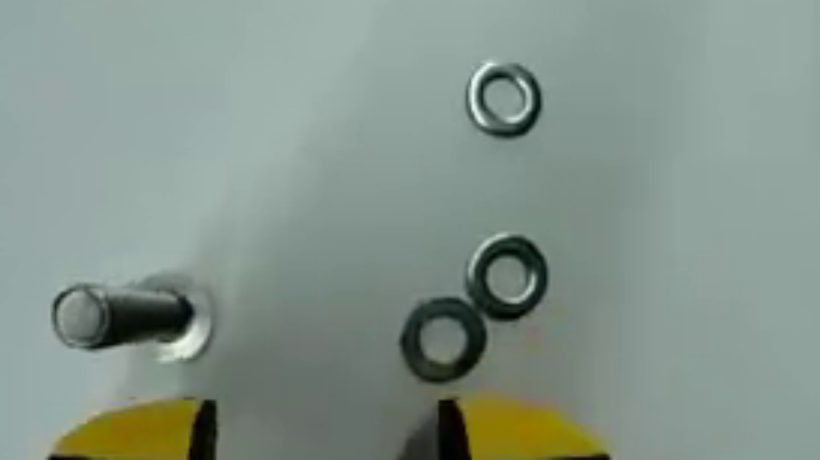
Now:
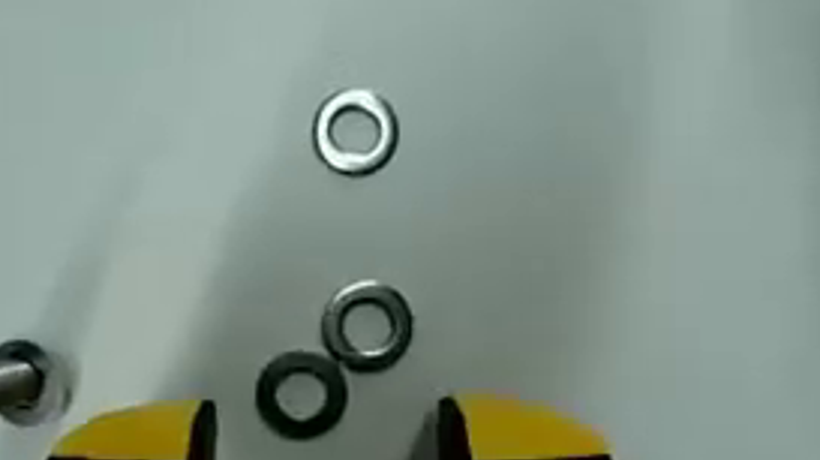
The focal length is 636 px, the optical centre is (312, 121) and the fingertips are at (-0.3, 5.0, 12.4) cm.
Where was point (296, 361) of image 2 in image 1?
[441, 306]
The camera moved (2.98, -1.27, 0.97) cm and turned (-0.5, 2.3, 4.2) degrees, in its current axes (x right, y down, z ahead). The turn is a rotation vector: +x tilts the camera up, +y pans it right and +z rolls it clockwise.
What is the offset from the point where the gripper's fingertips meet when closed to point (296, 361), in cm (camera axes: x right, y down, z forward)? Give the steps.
Same point in image 1: (441, 306)
Lens distortion: small
Corrected for the turn = (441, 306) rotated by (0.5, -2.3, -4.2) degrees = (427, 290)
Disparity in x = 427 - 296 = 131 px
Pixels from centre = 427 - 312 = 115 px
Depth = (focal length * move right - pixels from centre * move ahead) / disparity = (636 * 2.98 - 115 * 0.97) / 131 = (1895.28 - 111.55) / 131 = 1783.73 / 131 = 13.6 cm
Right of the camera ~ -0.4 cm
Down from the camera ~ 5.5 cm
Offset = (right, down, depth) - fingertips = (-0.4, 5.5, 13.6) - (-0.3, 5.0, 12.4) = (-0.1, 0.5, 1.2) cm
Between the fingers? maybe
